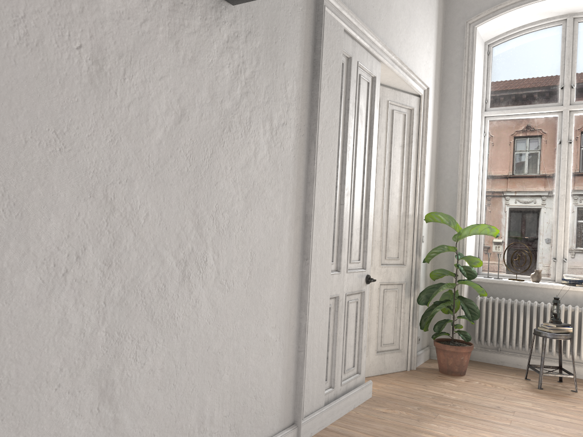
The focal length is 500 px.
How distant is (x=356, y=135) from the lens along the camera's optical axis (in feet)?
12.9

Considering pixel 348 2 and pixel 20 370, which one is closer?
pixel 20 370

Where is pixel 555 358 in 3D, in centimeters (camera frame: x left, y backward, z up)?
(-279, -532, -143)

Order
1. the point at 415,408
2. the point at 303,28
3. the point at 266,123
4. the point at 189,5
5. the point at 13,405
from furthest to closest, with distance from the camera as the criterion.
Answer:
the point at 415,408
the point at 303,28
the point at 266,123
the point at 189,5
the point at 13,405

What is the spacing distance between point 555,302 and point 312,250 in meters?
2.99

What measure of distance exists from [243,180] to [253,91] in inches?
18.9

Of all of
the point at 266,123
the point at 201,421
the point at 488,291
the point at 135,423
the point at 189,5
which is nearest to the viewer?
the point at 135,423

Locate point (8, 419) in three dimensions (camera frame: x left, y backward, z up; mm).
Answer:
(905, -1617, -630)

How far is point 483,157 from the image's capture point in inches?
236

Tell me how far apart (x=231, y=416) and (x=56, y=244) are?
1379mm

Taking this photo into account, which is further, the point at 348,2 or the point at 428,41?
the point at 428,41

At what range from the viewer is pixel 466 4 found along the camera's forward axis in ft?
18.7

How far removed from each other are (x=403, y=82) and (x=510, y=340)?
3047 mm

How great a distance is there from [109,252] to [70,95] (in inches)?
23.2

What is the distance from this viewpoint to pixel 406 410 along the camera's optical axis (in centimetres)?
394

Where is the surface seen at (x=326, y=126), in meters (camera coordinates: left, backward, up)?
(-0.24, -3.42, 0.66)

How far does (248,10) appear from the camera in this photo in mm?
2623

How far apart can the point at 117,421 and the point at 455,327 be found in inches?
163

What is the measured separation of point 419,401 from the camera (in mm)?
4182

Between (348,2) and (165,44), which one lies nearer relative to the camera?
(165,44)

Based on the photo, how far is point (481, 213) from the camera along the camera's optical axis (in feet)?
19.6

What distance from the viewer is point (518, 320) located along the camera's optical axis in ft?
18.1

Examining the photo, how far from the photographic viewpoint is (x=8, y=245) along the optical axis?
159 cm
